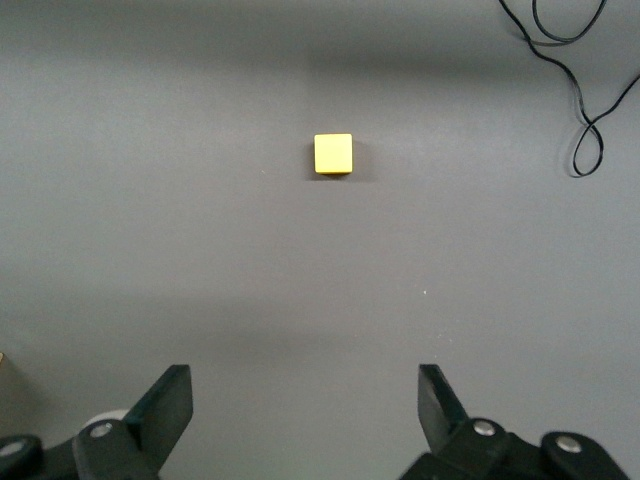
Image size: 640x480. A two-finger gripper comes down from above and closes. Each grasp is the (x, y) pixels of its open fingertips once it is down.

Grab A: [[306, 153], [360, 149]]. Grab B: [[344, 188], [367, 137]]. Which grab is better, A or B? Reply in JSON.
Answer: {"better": "A", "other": "slips"}

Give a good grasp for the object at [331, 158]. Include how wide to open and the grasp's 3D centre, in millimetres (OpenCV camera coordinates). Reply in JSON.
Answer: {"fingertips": [[309, 155], [357, 155]], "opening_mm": 68, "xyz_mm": [15, -121, 545]}

